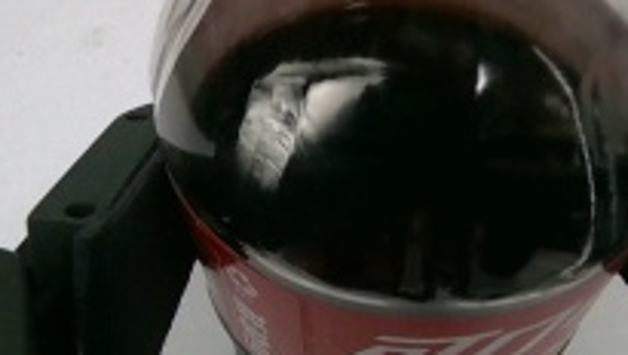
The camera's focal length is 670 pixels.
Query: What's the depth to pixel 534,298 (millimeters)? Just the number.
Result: 72
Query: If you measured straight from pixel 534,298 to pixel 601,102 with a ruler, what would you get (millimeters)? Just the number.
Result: 23
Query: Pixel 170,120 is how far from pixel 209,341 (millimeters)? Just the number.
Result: 132
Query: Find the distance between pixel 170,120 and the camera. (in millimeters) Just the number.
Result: 83
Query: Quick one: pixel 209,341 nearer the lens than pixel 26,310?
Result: no
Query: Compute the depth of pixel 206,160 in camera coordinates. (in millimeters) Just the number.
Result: 77
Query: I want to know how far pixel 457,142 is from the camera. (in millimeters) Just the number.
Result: 69
